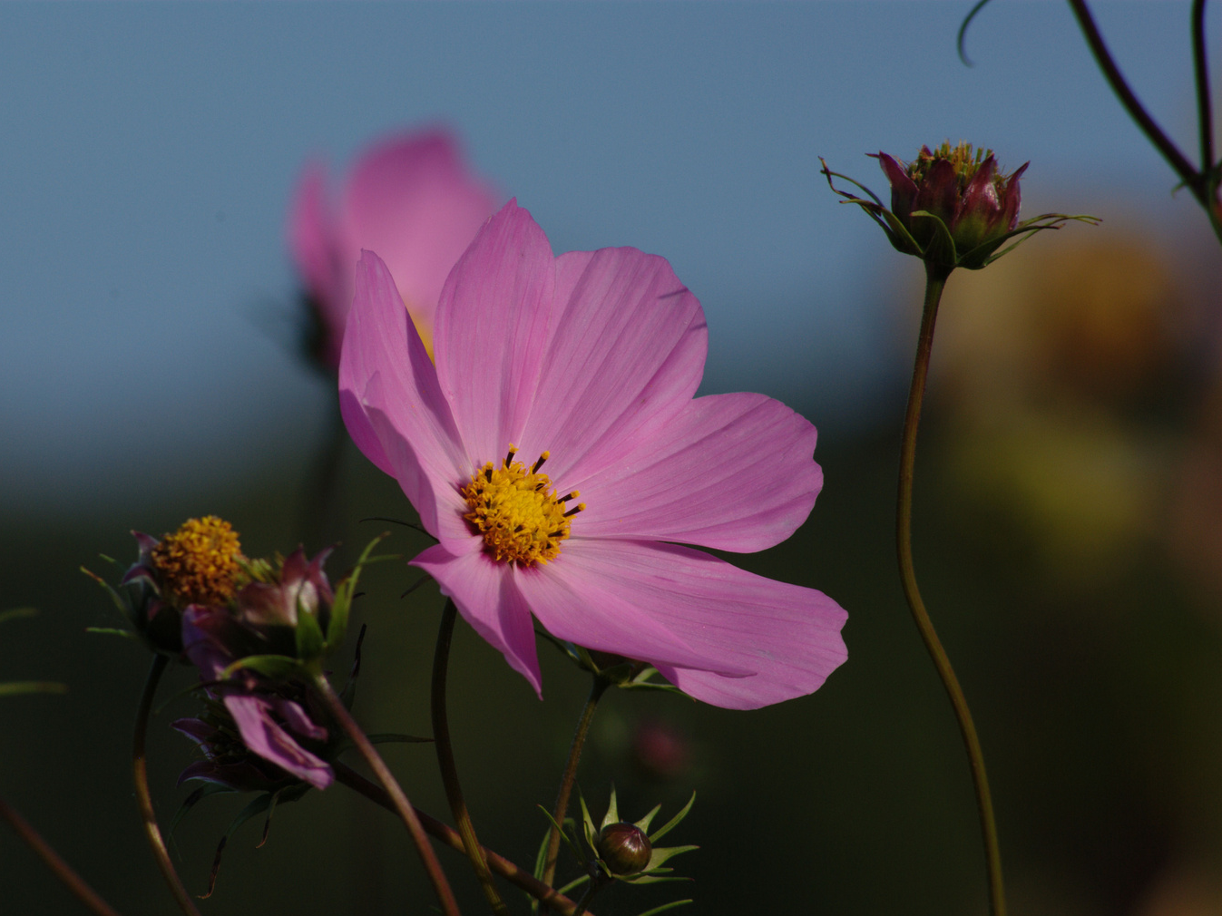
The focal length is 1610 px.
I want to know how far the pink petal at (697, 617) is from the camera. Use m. 0.19 m
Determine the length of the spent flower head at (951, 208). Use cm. 3 cm
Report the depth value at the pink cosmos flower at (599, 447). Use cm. 21 cm
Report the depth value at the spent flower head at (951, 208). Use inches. 7 in
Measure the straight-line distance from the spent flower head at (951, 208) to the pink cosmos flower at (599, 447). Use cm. 6 cm
